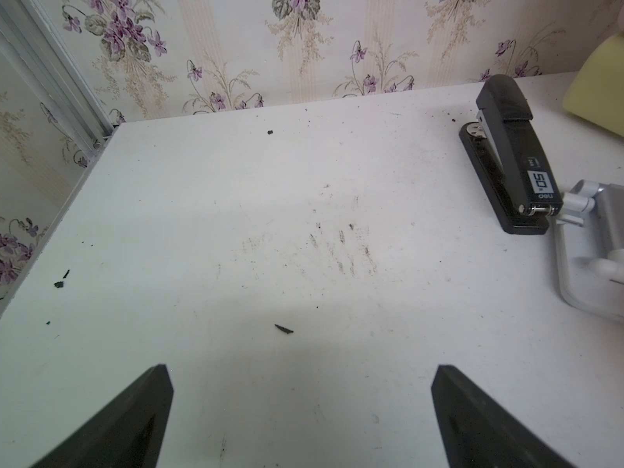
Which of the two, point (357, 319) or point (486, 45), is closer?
point (357, 319)

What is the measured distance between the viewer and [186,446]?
14.9 cm

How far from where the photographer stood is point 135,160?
0.315 metres

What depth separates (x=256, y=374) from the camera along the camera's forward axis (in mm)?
169

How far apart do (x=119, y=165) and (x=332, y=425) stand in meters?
0.341

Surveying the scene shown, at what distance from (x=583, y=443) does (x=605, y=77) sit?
31.9 centimetres

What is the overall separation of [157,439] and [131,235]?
20.8 cm

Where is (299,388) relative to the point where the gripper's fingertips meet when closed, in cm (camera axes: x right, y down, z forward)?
(-0.7, 4.0, 6.7)

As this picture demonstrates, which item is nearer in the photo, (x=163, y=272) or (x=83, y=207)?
(x=163, y=272)

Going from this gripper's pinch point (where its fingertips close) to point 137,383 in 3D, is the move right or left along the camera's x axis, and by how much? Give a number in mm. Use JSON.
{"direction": "left", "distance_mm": 55}

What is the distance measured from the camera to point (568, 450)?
0.456ft

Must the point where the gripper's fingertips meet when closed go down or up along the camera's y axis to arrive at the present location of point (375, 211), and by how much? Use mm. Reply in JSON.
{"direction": "up", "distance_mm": 69}

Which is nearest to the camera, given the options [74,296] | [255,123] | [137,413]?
[137,413]

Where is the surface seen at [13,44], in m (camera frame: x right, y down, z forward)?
(-0.340, -0.203, 0.293)

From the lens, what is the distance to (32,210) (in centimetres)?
30.6

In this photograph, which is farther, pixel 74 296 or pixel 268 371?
pixel 74 296

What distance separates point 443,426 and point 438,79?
0.446 metres

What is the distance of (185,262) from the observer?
0.735 ft

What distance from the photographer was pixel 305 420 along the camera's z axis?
6.03 inches

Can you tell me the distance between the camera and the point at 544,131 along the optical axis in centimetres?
30.0

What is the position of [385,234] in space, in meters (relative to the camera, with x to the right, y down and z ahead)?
(0.064, 0.000, 0.228)

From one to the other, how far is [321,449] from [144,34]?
0.448m

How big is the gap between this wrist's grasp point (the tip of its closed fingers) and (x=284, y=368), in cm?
8.2

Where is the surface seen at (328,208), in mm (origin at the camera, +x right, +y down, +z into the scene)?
(16, -24, 252)

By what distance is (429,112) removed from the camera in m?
0.341

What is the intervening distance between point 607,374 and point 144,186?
0.403 metres

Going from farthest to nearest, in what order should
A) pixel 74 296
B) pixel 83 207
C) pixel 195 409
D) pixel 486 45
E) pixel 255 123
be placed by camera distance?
pixel 486 45
pixel 255 123
pixel 83 207
pixel 74 296
pixel 195 409
